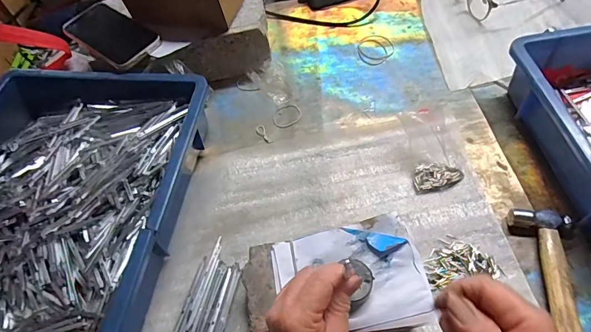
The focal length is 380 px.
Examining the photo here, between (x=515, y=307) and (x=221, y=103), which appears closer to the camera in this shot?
(x=515, y=307)

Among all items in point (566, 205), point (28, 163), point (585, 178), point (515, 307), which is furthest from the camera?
point (28, 163)

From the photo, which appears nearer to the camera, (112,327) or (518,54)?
(112,327)

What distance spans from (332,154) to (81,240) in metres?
0.300

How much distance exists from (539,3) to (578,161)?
0.315 meters

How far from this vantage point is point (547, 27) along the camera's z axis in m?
0.545

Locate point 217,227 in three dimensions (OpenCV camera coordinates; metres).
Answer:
(-0.088, 0.069, 0.430)

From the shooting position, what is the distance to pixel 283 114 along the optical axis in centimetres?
52.0

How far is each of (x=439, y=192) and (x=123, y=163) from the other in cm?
37.0

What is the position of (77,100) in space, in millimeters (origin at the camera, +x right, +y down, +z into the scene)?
(-286, -86, 498)

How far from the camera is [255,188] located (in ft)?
1.474

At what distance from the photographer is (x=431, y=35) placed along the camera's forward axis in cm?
56.2

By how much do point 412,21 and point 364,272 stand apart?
1.396ft

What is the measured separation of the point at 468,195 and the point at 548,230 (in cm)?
8.2

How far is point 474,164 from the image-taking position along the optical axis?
455 mm

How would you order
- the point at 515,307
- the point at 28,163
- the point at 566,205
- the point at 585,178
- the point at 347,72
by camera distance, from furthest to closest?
the point at 347,72, the point at 28,163, the point at 566,205, the point at 585,178, the point at 515,307

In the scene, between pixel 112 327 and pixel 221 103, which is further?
pixel 221 103

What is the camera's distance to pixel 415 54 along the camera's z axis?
559mm

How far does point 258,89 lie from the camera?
1.786 feet

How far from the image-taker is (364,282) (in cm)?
33.4

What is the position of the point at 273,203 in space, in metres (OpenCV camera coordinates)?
(-0.026, 0.044, 0.446)

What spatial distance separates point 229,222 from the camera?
17.11 inches

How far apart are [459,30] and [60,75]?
55.8 cm
